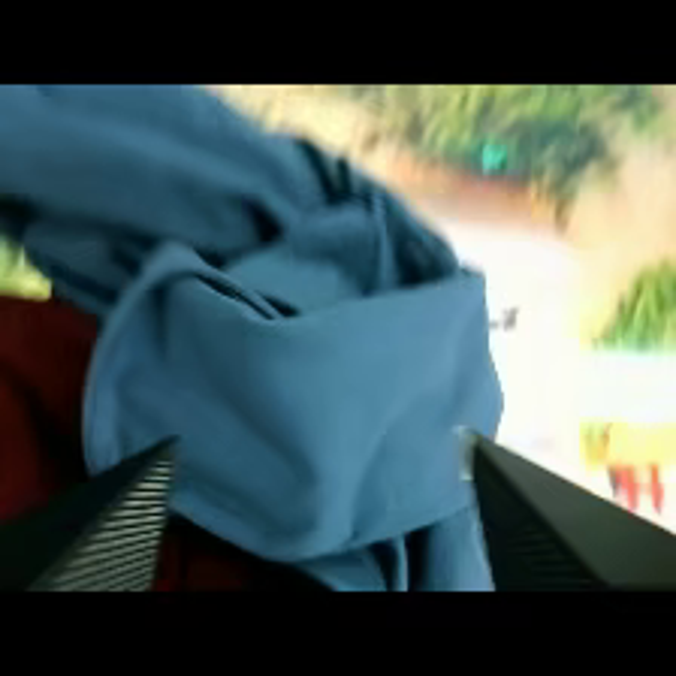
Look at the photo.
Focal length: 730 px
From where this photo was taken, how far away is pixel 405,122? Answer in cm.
42.8 centimeters
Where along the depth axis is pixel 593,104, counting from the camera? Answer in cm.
43.9 centimeters
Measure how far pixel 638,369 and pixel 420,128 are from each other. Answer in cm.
18.9 centimeters
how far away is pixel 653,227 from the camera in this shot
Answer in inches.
16.9 inches
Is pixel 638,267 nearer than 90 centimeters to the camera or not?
yes
